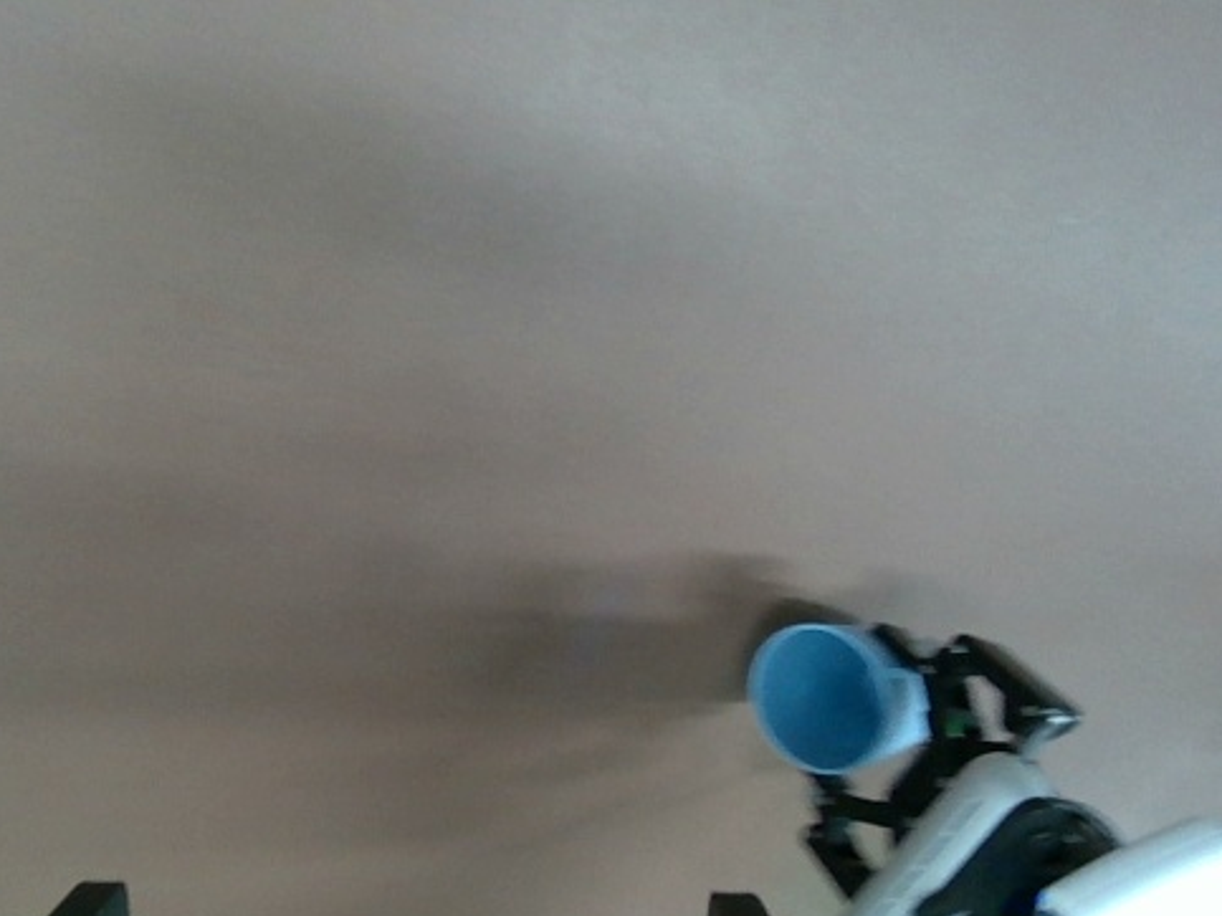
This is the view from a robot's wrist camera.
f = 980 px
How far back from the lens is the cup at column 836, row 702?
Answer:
Approx. 0.522 meters
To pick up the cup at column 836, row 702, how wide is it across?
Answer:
Approx. 0.090 meters
